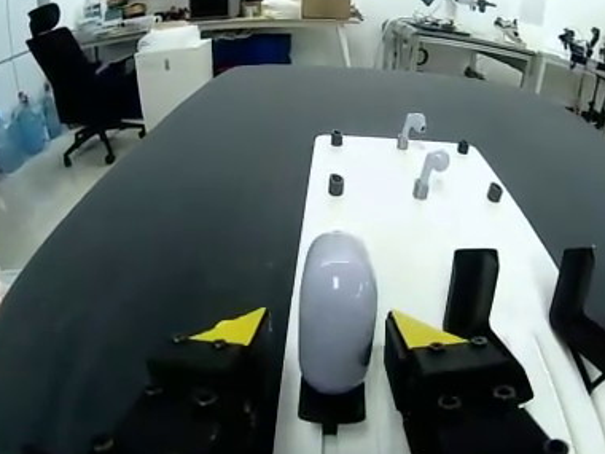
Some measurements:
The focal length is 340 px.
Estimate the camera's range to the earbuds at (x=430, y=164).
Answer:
The camera is 21.4 centimeters from the earbuds at (x=430, y=164).
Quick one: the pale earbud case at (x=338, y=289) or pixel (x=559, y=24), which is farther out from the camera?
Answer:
That would be pixel (x=559, y=24).
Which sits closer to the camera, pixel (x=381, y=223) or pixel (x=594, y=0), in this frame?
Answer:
Pretty sure it's pixel (x=381, y=223).
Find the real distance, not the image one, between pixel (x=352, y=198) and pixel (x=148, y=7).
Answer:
Around 342.3 centimeters, point to point.
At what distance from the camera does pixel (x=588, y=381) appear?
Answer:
Approximately 10.4 centimeters.
